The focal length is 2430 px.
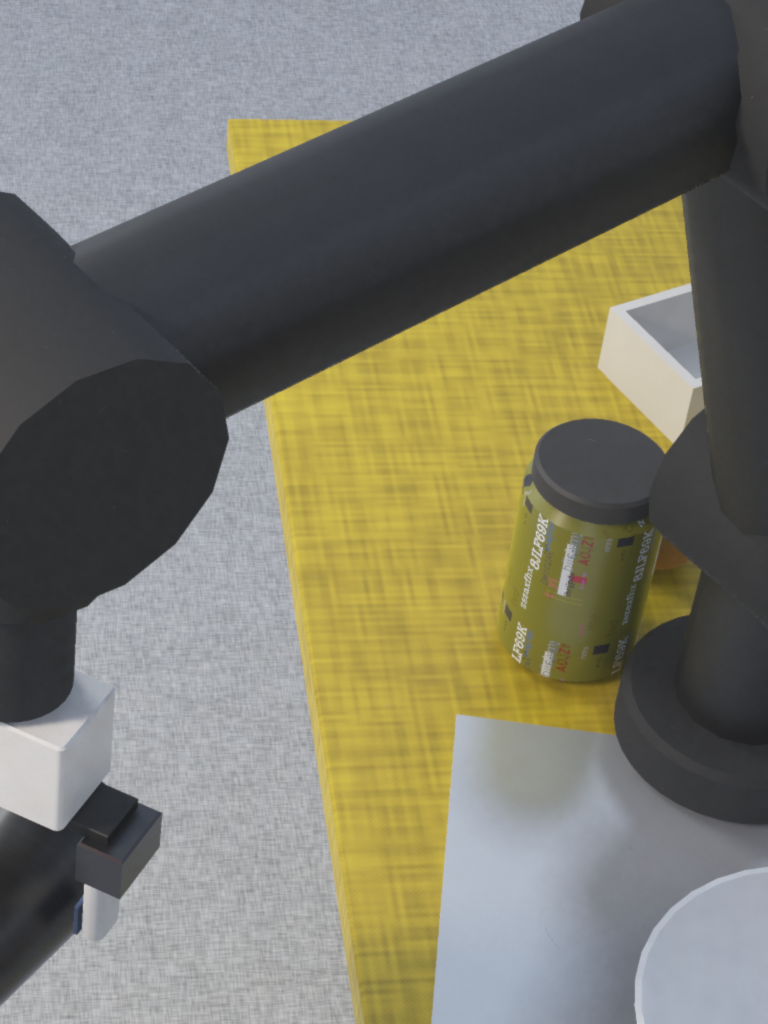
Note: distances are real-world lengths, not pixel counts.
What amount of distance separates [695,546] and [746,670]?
0.247ft

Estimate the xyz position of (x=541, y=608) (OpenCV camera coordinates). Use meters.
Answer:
(0.085, 0.052, 1.313)

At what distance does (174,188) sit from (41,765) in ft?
7.499

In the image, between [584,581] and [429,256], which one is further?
[584,581]

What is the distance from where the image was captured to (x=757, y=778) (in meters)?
1.257

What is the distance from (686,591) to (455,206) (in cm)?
59.5

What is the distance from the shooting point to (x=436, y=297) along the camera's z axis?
2.857ft

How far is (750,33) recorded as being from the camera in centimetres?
91.1

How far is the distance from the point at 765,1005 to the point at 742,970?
0.021 meters

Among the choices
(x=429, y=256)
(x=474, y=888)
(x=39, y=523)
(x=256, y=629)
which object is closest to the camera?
(x=39, y=523)

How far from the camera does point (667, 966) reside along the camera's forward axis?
1153mm

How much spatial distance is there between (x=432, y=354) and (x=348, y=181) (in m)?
0.711

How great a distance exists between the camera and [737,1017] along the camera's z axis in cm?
117.7

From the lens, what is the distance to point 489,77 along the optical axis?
88.7cm

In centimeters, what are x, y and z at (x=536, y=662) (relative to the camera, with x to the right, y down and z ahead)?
(8.4, 8.3, 133.8)

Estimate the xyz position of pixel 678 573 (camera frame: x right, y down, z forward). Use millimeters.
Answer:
(172, 36, 1425)

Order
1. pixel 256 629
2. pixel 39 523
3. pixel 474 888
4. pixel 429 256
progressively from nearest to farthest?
pixel 39 523, pixel 429 256, pixel 474 888, pixel 256 629

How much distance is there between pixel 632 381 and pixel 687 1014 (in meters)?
0.493

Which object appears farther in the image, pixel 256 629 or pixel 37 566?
pixel 256 629

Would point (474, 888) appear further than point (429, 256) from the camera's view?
Yes

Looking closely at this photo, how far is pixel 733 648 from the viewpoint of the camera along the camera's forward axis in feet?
4.061

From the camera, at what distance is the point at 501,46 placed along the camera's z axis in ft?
11.375

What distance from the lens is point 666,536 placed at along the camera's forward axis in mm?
1240
